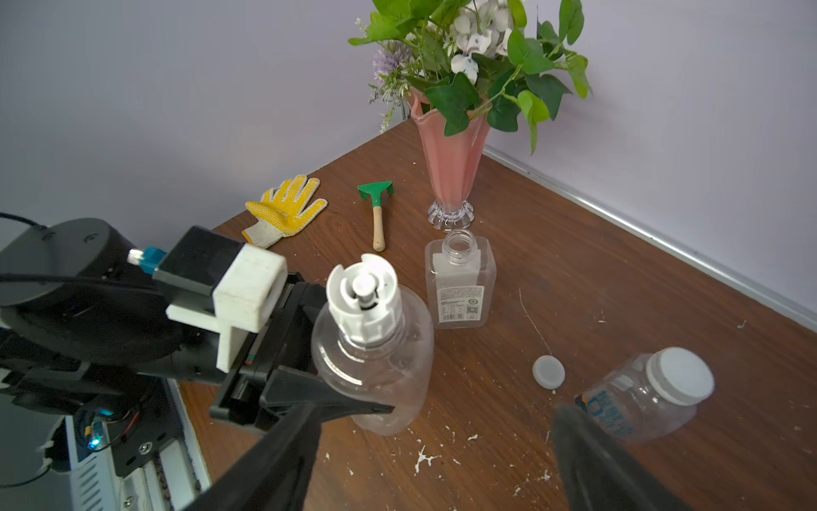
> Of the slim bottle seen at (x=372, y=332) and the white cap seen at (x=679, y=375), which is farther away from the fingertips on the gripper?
The white cap.
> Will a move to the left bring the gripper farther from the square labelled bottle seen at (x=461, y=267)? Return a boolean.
True
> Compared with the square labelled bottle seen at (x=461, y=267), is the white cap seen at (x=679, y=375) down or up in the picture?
Down.
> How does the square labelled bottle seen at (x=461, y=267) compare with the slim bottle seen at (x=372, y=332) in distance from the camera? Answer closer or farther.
Farther.
